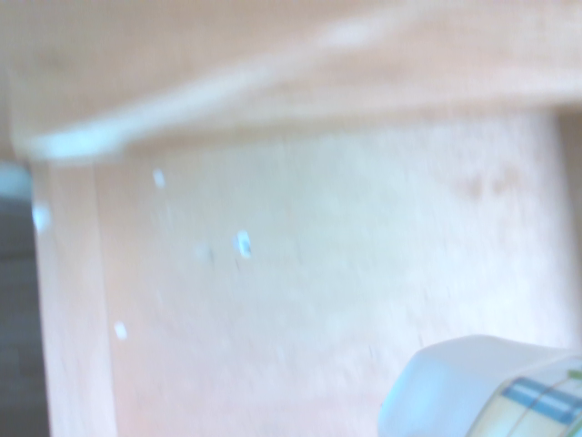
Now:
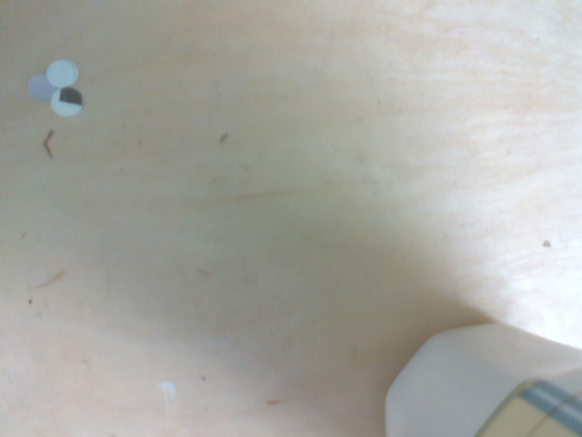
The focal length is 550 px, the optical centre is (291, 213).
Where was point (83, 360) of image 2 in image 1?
[251, 343]
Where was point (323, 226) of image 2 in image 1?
[340, 289]
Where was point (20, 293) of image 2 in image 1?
[228, 318]
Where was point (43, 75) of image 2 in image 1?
[236, 238]
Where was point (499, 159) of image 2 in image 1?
[405, 262]
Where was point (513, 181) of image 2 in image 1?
[411, 270]
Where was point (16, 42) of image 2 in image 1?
[228, 227]
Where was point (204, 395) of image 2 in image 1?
[297, 357]
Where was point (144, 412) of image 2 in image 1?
[274, 364]
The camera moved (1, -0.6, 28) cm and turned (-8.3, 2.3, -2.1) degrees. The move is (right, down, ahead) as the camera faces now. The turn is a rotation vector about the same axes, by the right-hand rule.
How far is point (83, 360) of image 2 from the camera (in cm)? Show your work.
Same point in image 1: (251, 343)
Lens distortion: small
Corrected for the turn = (251, 343) rotated by (8.3, -2.3, 2.1) degrees = (227, 260)
Shift in x = 227 - 83 = 144 px
Pixels from centre = 227 - 291 = -64 px
Depth = (focal length × move right - pixels from centre × move ahead) / shift = (550 × 1 - (-64) × 28) / 144 = (550 - (-1792)) / 144 = 2342 / 144 = 16.3 cm
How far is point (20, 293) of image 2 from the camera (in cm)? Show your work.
Same point in image 1: (228, 318)
Lens distortion: small
Corrected for the turn = (228, 318) rotated by (8.3, -2.3, 2.1) degrees = (204, 235)
Shift in x = 204 - 20 = 184 px
Pixels from centre = 204 - 291 = -87 px
Depth = (focal length × move right - pixels from centre × move ahead) / shift = (550 × 1 - (-87) × 28) / 184 = (550 - (-2436)) / 184 = 2986 / 184 = 16.2 cm
